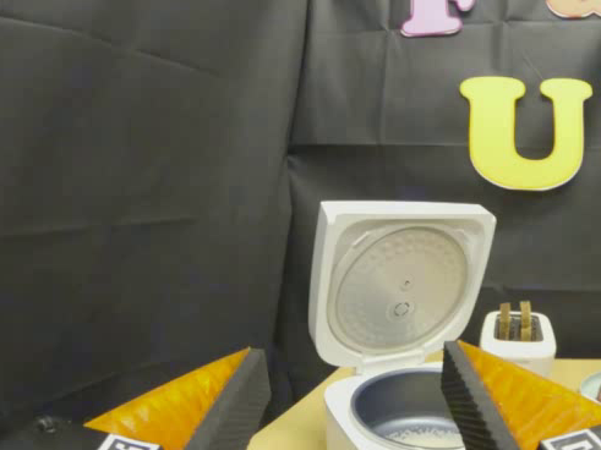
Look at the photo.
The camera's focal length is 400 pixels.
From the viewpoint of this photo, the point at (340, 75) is 110 cm away.
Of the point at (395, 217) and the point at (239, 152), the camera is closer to the point at (395, 217).
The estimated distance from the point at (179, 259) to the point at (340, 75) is 76 cm.
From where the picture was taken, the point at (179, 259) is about 87 cm away.
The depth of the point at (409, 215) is 43 cm.
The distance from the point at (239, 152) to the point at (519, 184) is 72 cm.
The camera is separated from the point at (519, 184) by 83 cm.
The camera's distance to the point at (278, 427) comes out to 57 cm.
